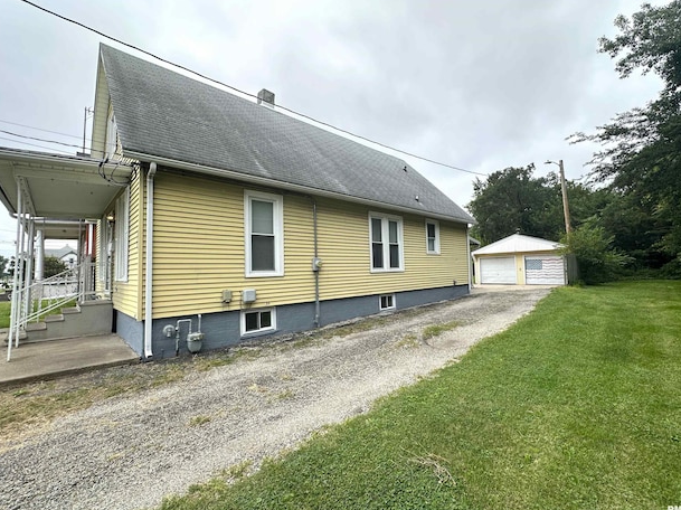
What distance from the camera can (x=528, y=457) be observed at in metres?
2.42

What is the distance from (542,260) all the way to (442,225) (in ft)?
37.1

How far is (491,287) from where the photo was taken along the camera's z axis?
18693 mm

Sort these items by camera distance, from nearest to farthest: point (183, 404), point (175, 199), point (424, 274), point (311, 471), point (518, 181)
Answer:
point (311, 471) → point (183, 404) → point (175, 199) → point (424, 274) → point (518, 181)

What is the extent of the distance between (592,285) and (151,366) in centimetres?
2145

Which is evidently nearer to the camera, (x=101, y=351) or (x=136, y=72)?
(x=101, y=351)

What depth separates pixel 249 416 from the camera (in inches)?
133

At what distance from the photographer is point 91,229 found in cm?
1237

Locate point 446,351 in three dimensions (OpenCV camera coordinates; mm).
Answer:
(1856, 1680, 5477)

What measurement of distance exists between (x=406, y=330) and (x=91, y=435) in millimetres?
5698

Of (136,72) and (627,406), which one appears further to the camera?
(136,72)

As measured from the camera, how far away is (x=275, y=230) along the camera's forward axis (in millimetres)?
7274

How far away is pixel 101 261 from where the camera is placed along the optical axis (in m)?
9.93

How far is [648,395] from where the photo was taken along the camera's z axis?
11.3 feet

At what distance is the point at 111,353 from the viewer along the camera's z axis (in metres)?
5.69

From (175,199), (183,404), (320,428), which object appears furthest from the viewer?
(175,199)

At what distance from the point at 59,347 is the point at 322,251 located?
18.7 ft

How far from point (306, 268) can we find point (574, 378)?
18.2 feet

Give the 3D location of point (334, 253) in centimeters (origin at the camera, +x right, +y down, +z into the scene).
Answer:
(-15, -6, 852)

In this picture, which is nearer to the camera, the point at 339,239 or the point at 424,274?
the point at 339,239

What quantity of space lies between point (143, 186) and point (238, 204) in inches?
67.6

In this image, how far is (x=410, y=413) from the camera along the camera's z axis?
10.5 feet

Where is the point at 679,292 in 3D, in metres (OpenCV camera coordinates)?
(14.69, 1.61, 13.39)
